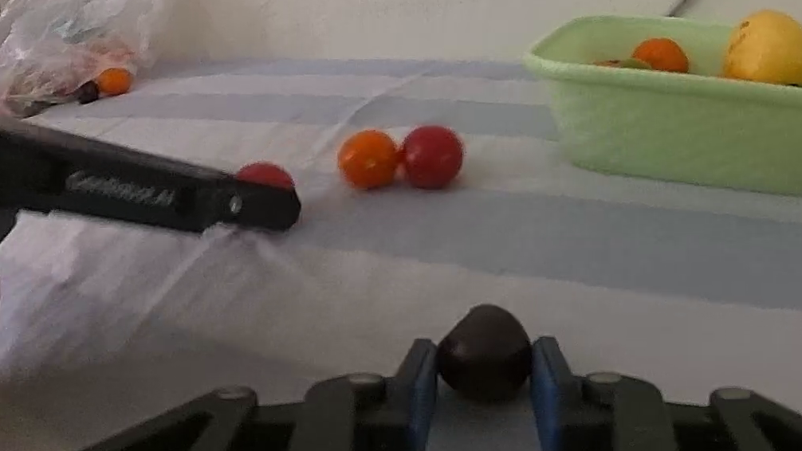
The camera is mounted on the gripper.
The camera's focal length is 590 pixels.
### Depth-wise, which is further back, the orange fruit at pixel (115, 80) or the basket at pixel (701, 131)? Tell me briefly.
The orange fruit, by depth.

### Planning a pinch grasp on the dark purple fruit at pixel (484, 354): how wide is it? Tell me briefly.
Just about 0.022 m.

